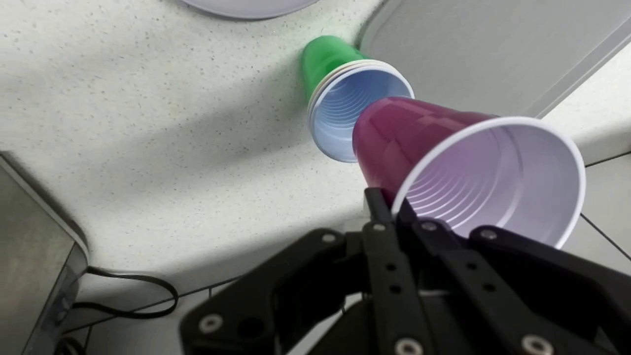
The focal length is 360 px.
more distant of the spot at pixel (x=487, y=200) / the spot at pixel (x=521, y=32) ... The spot at pixel (x=521, y=32)
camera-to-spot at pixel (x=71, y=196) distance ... 17.8 in
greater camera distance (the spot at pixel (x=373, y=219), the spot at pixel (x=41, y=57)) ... The spot at pixel (x=41, y=57)
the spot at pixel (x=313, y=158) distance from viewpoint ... 19.4 in
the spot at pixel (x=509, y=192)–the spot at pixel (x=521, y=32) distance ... 13.4 in
